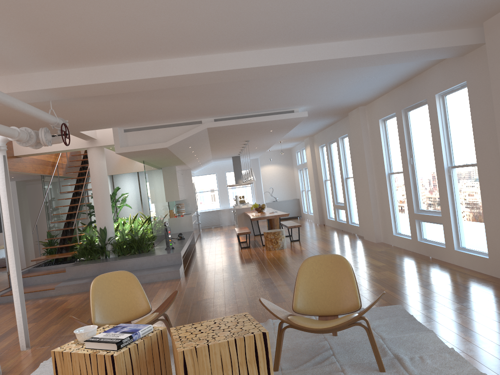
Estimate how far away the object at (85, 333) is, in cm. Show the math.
Edges: (76, 337), (97, 326)
Real size ≈ 15.8 cm
Apparent size = √((97 − 76)² + (337 − 326)²) = 24 px
Focal length ≈ 430 px
Distance = focal length × real size / apparent size = 430 × 15.8 / 24 = 283.1 cm
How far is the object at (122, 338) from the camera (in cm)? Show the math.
Edges: (84, 343), (153, 327)
Real size ≈ 45.7 cm
Apparent size = √((153 − 84)² + (343 − 327)²) = 71 px
Distance = focal length × real size / apparent size = 430 × 45.7 / 71 = 276.8 cm
